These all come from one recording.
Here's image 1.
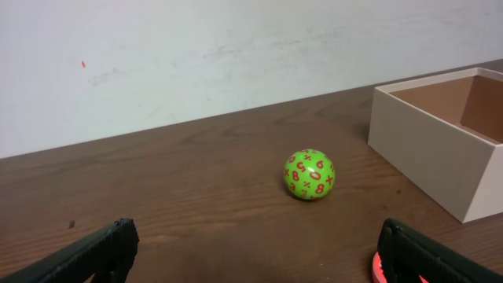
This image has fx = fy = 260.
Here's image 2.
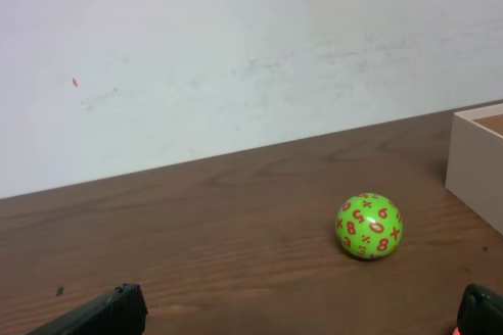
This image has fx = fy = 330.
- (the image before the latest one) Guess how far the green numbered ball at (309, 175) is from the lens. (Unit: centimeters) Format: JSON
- {"estimate_cm": 31.0}
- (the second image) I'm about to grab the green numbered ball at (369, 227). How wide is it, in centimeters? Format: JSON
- {"estimate_cm": 6.3}
